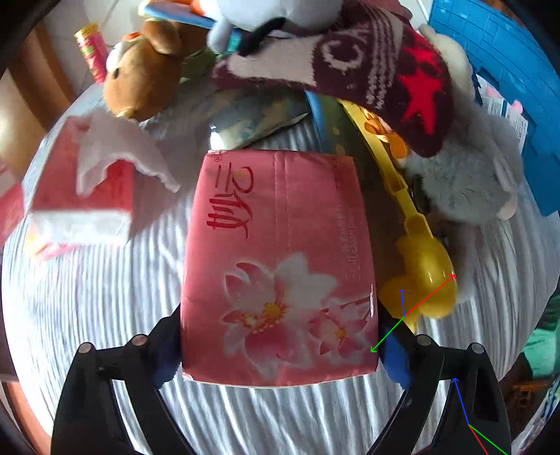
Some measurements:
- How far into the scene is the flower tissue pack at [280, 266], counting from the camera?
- 8.7 cm.
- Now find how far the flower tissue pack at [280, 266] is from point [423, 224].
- 9.1 cm.
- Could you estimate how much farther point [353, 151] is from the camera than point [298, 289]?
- 6.0 cm.
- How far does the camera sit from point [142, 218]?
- 15.7 cm.
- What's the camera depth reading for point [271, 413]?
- 10.7 cm.
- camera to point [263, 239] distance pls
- 9.0 cm.
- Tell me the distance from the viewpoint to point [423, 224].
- 10.9 cm.
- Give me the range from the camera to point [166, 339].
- 6.9 cm.
